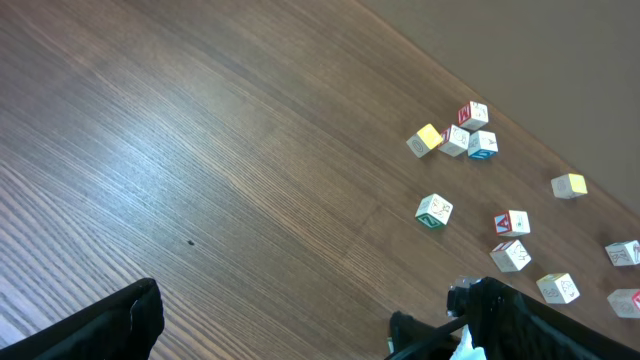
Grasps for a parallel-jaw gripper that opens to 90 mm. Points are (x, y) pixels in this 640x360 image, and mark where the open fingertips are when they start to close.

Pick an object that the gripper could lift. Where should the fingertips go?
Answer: [[487, 209], [523, 242]]

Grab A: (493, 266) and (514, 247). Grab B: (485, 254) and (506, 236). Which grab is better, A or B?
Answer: A

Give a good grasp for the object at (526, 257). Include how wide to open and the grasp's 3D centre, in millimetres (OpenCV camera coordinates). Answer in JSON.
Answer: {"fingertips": [[488, 241], [516, 276]], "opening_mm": 58, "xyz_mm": [245, 104, 433]}

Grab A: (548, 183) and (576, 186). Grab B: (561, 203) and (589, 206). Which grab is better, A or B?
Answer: A

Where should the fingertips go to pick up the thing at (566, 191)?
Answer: [[554, 170], [567, 207]]

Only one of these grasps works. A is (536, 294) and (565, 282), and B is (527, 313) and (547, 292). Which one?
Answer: A

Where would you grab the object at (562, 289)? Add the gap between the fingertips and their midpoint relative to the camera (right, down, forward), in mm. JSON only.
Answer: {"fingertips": [[539, 264], [563, 313]], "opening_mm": 67, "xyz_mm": [315, 147, 439]}

